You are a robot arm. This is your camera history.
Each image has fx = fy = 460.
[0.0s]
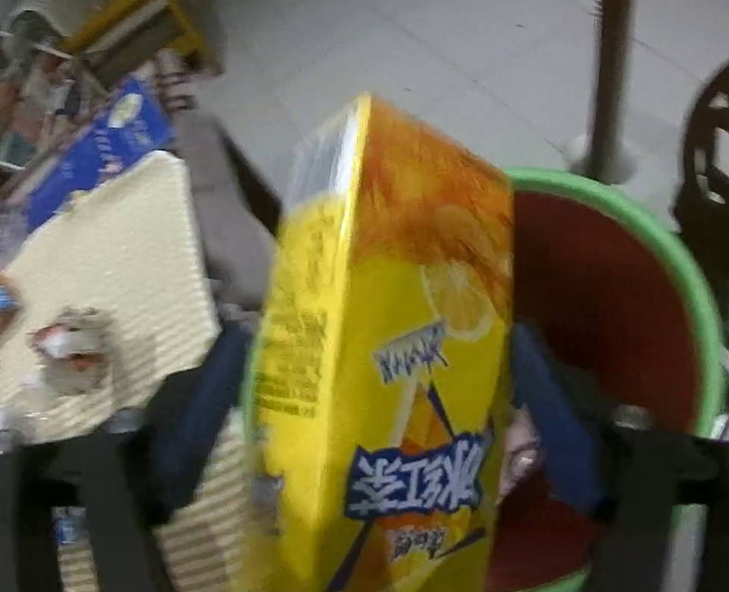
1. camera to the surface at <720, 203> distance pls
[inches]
That's 13.8 in.
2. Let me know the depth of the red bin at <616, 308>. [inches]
I'd estimate 10.4 in.
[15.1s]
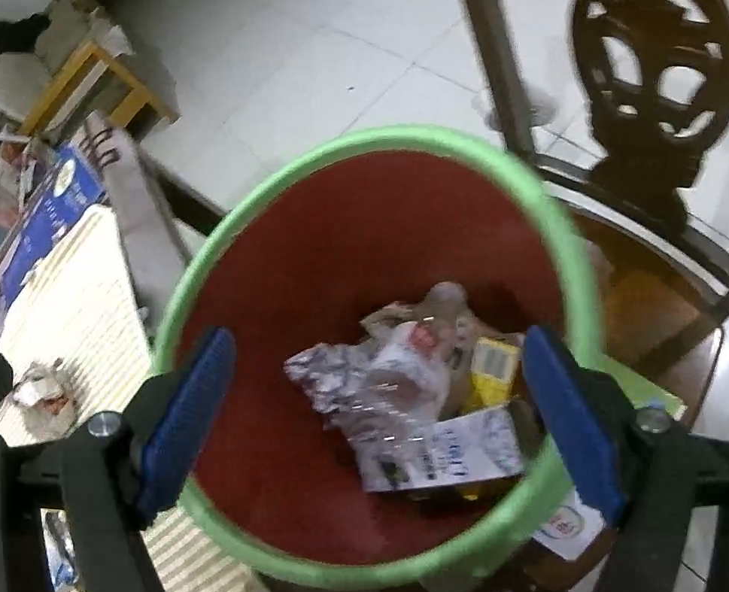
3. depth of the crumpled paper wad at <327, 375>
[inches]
13.8 in, roughly.
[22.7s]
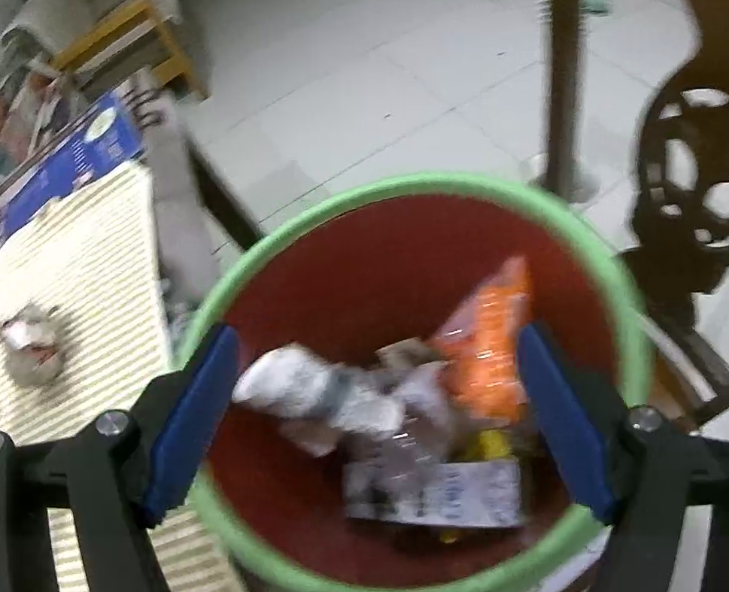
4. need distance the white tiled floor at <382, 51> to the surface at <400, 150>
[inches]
Roughly 24.5 in.
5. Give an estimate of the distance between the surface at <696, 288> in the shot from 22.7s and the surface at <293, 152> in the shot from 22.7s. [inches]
Around 55.1 in.
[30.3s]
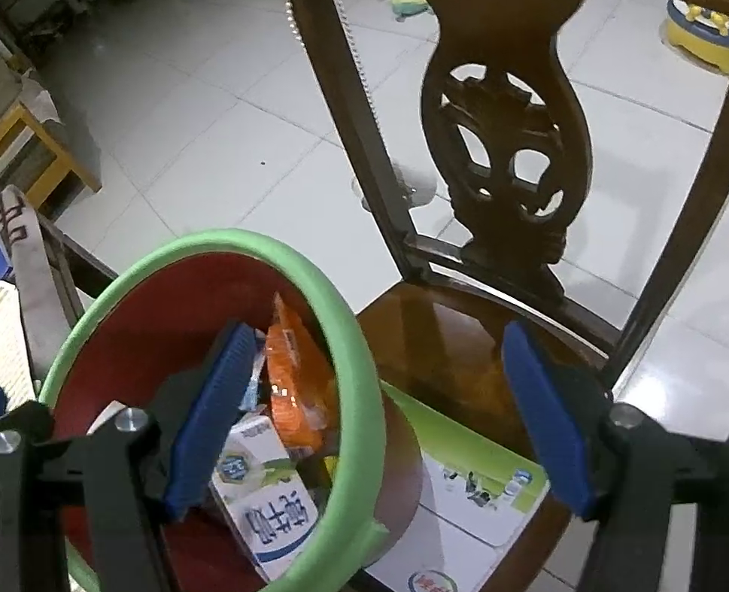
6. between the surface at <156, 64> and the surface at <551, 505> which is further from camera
Farther: the surface at <156, 64>
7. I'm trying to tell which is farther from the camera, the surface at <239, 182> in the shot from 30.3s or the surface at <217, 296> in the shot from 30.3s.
The surface at <239, 182> in the shot from 30.3s sits farther back.
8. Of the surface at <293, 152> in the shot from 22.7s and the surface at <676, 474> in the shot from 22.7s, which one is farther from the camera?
The surface at <293, 152> in the shot from 22.7s is further.
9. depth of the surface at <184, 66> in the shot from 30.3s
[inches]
The camera is 86.3 in from the surface at <184, 66> in the shot from 30.3s.
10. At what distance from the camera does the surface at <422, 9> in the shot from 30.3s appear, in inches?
The depth is 64.6 in.
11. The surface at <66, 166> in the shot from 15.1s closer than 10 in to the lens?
No.
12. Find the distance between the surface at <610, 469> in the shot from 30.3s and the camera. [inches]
Maybe 2.8 in.
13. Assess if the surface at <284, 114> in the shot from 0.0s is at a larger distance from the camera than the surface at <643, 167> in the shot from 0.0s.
Yes.
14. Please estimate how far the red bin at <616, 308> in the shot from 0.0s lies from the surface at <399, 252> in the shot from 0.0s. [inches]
My estimate is 8.9 in.
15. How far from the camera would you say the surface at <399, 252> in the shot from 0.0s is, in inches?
Maybe 3.9 in.
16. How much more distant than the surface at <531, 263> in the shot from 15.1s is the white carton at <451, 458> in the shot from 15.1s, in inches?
Depth difference is 2.8 in.
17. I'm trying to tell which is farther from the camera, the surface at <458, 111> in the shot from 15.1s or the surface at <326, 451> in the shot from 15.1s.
It's the surface at <458, 111> in the shot from 15.1s.
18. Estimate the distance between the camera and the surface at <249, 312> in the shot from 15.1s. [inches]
About 12.5 in from the camera.
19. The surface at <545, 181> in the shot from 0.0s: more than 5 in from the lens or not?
Yes.
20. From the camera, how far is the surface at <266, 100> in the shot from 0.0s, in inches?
Roughly 66.4 in from the viewpoint.
